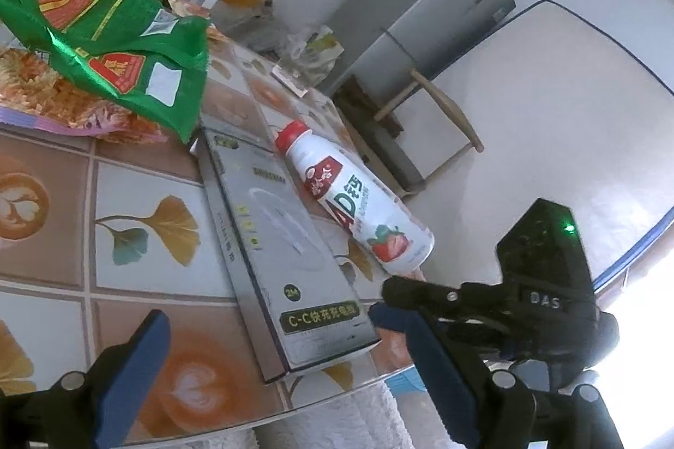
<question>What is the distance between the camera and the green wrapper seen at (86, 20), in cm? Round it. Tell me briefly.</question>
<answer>Along the camera's viewing axis, the green wrapper seen at (86, 20) is 18 centimeters out.</answer>
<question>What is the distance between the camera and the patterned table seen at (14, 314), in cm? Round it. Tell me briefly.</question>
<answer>Along the camera's viewing axis, the patterned table seen at (14, 314) is 10 centimeters out.</answer>
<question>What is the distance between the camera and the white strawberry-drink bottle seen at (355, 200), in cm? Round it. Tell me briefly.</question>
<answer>Along the camera's viewing axis, the white strawberry-drink bottle seen at (355, 200) is 32 centimeters out.</answer>
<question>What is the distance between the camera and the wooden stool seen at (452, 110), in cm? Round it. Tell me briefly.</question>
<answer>Along the camera's viewing axis, the wooden stool seen at (452, 110) is 121 centimeters out.</answer>
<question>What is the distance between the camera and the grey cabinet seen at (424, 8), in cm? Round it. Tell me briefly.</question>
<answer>Along the camera's viewing axis, the grey cabinet seen at (424, 8) is 153 centimeters out.</answer>
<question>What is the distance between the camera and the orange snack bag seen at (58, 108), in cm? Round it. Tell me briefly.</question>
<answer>Along the camera's viewing axis, the orange snack bag seen at (58, 108) is 15 centimeters out.</answer>
